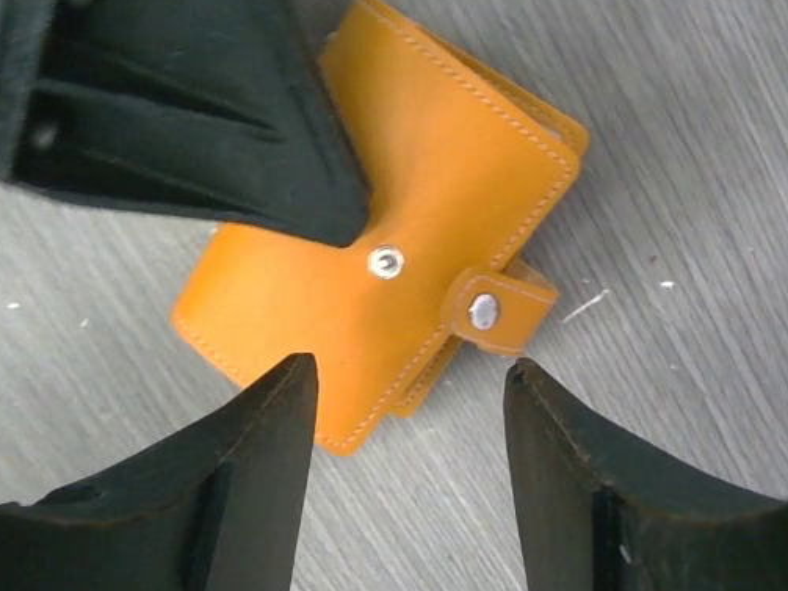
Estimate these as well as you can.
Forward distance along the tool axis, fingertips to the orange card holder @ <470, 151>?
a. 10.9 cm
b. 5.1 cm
b
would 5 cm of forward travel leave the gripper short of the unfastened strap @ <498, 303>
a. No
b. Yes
a
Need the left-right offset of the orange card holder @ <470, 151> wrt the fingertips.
right: 1.6 cm
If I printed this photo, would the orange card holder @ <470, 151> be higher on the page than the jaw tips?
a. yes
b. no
a
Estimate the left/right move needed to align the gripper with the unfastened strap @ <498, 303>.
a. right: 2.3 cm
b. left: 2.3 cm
a
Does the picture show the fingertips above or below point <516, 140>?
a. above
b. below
b
